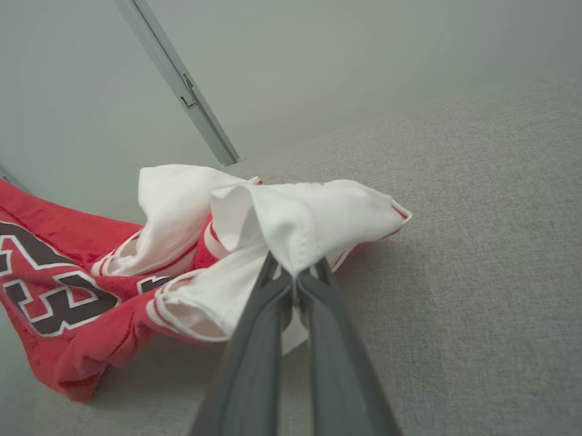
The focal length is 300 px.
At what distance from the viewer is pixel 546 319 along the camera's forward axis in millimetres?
146

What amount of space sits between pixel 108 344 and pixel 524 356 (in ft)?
0.68

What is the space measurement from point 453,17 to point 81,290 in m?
0.62

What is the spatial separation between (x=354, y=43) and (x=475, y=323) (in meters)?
0.53

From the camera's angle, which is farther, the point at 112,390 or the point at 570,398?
the point at 112,390

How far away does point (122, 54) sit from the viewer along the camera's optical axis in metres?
0.62

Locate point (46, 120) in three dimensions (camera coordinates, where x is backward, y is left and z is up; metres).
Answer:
(-0.749, 0.635, 0.254)

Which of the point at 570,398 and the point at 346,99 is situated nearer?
the point at 570,398

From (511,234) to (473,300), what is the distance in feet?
0.17

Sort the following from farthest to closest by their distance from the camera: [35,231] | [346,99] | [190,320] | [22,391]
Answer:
[346,99], [22,391], [35,231], [190,320]

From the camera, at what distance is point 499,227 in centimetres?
18.9

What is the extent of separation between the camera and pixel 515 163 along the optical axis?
0.730 ft

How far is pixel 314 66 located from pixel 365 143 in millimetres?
319

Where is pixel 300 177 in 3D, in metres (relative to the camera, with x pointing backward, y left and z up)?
(-0.338, -0.012, 0.045)

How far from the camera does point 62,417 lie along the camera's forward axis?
247 mm

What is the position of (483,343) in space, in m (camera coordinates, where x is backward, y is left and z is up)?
(-0.152, -0.098, -0.064)

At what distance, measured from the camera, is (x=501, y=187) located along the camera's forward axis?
211 millimetres

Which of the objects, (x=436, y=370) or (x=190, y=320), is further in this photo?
(x=436, y=370)

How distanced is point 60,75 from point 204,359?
2.545ft

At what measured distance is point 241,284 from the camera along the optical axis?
111mm

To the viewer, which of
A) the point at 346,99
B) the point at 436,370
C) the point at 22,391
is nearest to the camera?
the point at 436,370

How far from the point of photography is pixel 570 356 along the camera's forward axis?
0.436ft

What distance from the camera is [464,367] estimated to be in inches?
5.87
